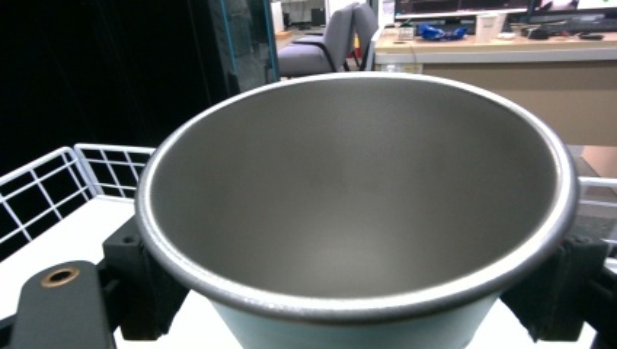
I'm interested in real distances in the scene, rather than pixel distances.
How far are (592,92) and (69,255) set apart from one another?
5.341 feet

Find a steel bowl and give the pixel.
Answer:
(357, 195)

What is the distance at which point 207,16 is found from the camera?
1095 millimetres

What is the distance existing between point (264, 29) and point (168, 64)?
733 millimetres

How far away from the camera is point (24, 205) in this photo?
3.099 feet

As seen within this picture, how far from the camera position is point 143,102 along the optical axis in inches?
50.35

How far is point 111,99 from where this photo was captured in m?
1.23

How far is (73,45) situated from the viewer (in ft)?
3.54

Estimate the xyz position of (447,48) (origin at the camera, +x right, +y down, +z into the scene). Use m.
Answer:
(0.552, -0.497, 1.244)

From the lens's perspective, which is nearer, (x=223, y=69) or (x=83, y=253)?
(x=83, y=253)

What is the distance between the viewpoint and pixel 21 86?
95.6 cm

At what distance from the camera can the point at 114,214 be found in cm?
26.7

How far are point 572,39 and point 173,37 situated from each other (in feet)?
4.77

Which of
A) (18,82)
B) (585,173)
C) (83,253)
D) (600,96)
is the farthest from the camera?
(585,173)

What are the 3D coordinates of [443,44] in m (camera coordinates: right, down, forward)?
(0.548, -0.527, 1.277)

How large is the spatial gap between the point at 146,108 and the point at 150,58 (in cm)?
21.1

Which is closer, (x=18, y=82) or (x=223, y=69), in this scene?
(x=18, y=82)

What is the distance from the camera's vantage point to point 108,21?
3.702 feet
